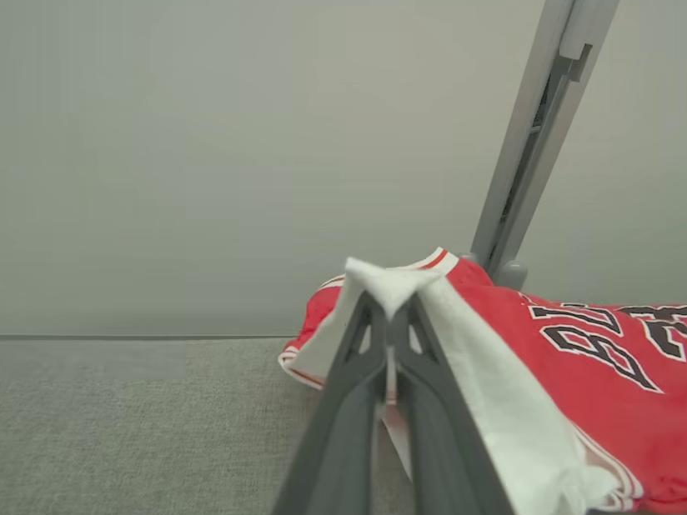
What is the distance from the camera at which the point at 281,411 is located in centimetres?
19.5

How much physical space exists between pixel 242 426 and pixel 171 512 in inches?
1.66

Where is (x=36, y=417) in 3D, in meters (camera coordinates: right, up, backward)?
(-0.133, -0.070, -0.188)

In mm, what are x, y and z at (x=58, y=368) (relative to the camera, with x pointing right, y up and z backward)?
(-139, -55, -214)

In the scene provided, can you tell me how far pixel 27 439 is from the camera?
7.03 inches

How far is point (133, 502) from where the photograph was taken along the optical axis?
0.16m

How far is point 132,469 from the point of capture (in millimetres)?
169

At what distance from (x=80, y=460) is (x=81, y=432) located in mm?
14

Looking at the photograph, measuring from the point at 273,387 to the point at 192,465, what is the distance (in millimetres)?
50

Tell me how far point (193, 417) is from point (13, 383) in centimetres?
8.9

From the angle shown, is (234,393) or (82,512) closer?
(82,512)

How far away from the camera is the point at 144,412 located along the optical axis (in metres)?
0.19

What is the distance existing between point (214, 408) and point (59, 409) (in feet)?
0.22

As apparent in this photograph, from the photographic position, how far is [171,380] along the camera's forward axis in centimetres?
21.1

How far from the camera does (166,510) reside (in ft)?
0.51

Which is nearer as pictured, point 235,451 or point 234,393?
point 235,451

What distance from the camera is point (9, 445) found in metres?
0.18

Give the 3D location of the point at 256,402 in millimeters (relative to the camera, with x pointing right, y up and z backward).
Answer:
(-41, -69, -199)

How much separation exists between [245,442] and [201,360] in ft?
0.20

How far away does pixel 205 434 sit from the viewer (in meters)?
0.18
